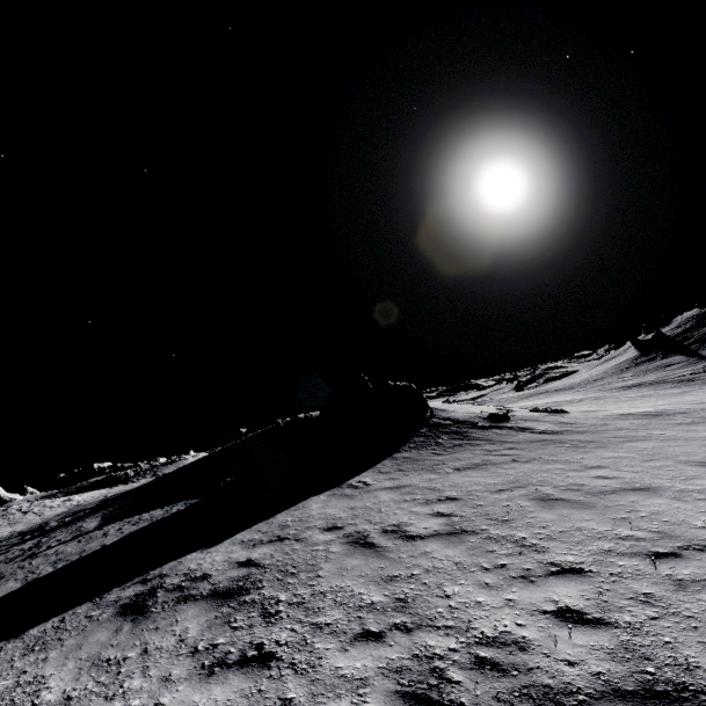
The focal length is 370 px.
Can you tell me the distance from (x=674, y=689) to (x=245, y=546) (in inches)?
303

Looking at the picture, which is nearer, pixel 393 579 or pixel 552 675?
pixel 552 675

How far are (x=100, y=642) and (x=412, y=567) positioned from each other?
486cm

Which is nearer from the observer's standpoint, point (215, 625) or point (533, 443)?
point (215, 625)

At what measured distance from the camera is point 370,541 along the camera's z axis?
24.0ft

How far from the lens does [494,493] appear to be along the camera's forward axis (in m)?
8.98

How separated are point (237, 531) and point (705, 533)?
31.3 feet

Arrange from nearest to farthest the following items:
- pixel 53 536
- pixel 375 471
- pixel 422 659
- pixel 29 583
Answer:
pixel 422 659, pixel 29 583, pixel 375 471, pixel 53 536

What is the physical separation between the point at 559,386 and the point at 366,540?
61888mm

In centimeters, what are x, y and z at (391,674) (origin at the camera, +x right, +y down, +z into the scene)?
(38, 322, 375)

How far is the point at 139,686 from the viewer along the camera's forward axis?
4412 millimetres

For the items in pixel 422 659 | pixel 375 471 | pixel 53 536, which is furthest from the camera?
pixel 53 536

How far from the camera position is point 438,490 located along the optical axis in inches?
393

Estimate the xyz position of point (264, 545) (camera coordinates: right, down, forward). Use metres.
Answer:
(-1.96, 4.31, 8.34)

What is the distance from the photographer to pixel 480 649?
388 cm

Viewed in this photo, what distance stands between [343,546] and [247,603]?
2.07m

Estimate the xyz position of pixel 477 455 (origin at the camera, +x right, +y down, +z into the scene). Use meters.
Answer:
(4.53, 3.76, 13.56)

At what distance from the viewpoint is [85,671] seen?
4.99m

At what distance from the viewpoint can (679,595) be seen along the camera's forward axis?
13.8 ft

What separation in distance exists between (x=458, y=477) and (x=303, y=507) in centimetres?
463

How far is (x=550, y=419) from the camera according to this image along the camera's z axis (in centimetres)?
1917

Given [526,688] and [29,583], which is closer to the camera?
[526,688]

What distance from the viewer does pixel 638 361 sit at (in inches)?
2088
